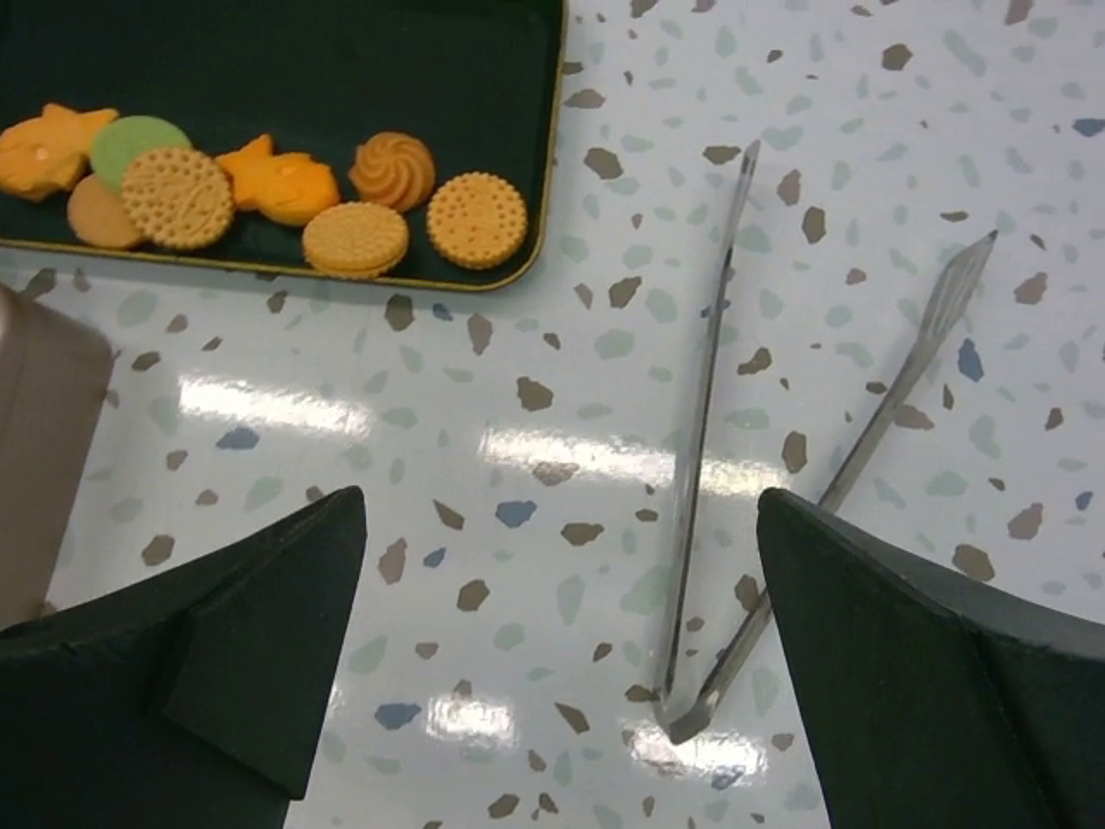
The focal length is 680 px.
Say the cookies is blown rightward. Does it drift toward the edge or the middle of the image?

the middle

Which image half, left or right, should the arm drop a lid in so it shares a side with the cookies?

left

